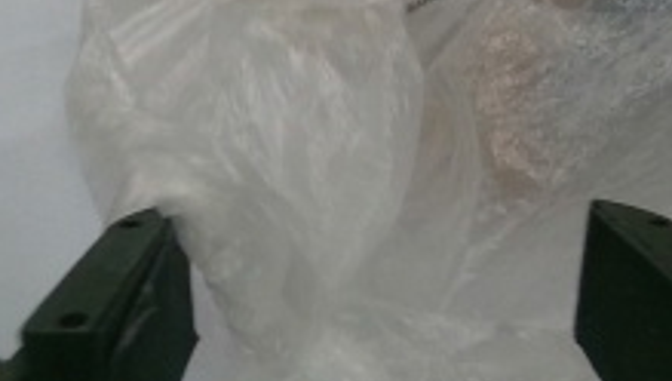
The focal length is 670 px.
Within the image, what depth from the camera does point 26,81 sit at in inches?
8.99

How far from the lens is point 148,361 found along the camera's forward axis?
79mm

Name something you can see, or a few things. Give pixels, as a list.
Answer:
- bag [348, 145]

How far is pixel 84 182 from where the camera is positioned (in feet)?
0.667

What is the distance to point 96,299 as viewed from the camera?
0.073 metres

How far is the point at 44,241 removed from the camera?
184 millimetres

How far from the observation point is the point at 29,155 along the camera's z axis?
0.205 meters

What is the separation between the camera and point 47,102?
223 mm
